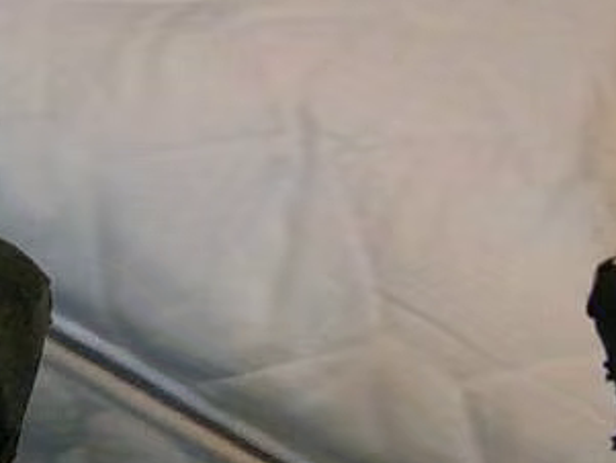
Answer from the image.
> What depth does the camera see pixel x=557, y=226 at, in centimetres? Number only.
37.5
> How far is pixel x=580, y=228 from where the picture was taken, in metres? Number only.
0.376
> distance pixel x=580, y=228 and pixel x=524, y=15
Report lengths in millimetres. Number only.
188
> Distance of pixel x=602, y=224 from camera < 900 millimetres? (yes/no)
yes
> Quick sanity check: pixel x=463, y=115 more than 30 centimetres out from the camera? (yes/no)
yes
